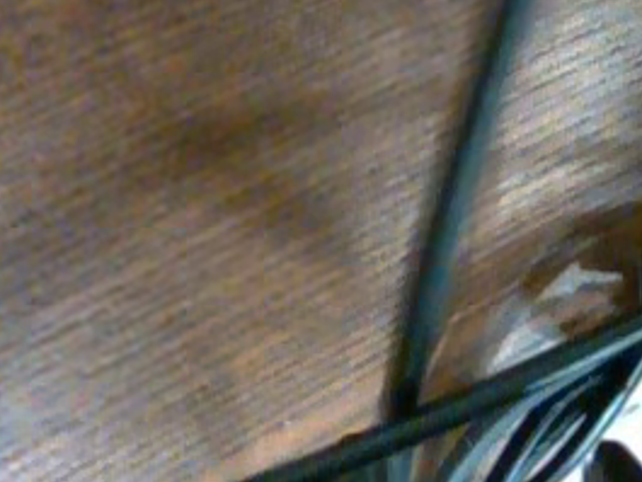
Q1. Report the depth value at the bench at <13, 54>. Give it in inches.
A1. 3.5 in.

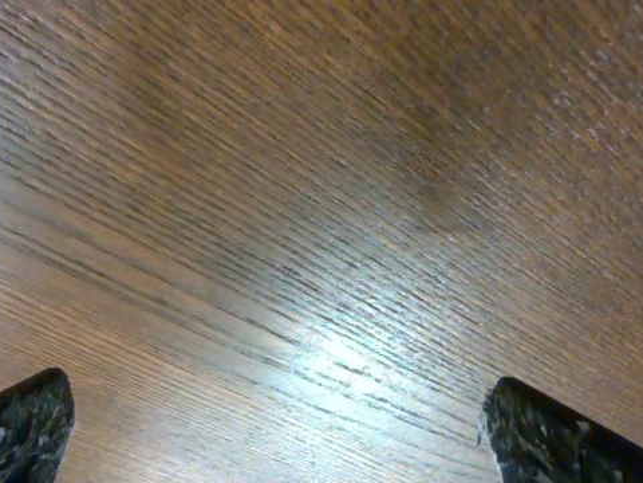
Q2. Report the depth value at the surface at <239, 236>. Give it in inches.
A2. 4.3 in.

